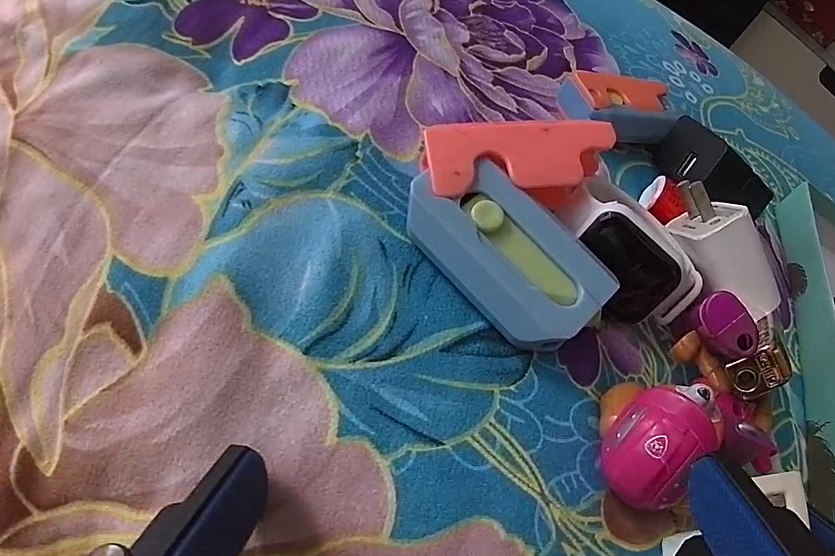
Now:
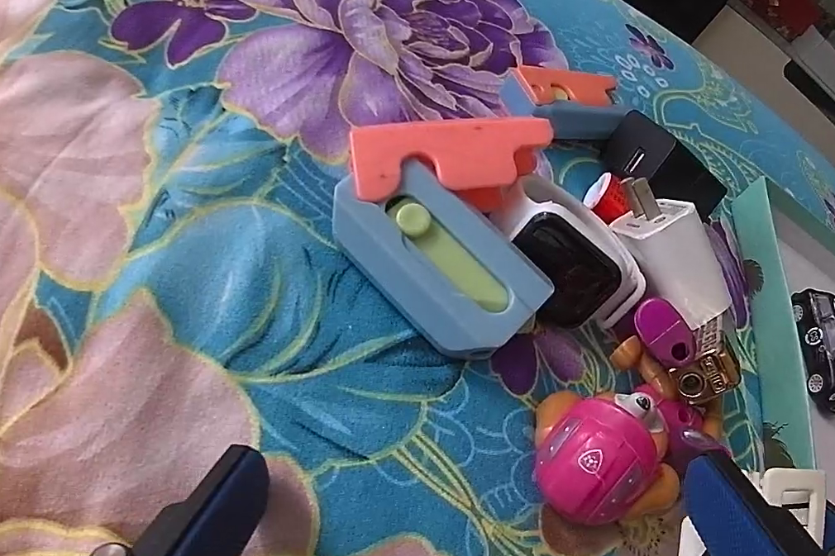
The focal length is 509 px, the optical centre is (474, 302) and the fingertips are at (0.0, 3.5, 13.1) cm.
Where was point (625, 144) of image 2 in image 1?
[677, 148]
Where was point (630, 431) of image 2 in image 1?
[693, 418]
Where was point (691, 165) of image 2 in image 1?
[741, 170]
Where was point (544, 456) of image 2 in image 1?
[610, 443]
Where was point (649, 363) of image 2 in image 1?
[707, 358]
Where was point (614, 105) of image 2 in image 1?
[666, 110]
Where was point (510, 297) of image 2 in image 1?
[579, 292]
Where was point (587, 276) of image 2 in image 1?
[644, 276]
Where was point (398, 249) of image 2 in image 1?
[473, 244]
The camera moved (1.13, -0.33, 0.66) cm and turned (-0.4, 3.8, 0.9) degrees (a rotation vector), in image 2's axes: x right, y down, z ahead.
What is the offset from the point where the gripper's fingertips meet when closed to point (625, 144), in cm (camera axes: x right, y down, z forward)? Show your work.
In image 1: (677, 148)
Lens distortion: too large to triangulate
Estimated depth ≈ 22.7 cm
Right of the camera ≈ 7.2 cm
Down from the camera ≈ -7.5 cm
Offset = (right, down, depth) − fingertips = (7.2, -7.5, 22.7) − (0.0, 3.5, 13.1) = (7.2, -11.0, 9.6) cm
Would closing now pinch that exact spot? no
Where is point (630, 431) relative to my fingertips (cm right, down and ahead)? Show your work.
In image 1: (693, 418)
Lens distortion: too large to triangulate
Estimated depth ≈ 12.3 cm
Right of the camera ≈ 4.0 cm
Down from the camera ≈ 3.3 cm
Offset = (right, down, depth) − fingertips = (4.0, 3.3, 12.3) − (0.0, 3.5, 13.1) = (4.0, -0.2, -0.8) cm
Would closing now pinch that exact spot? maybe
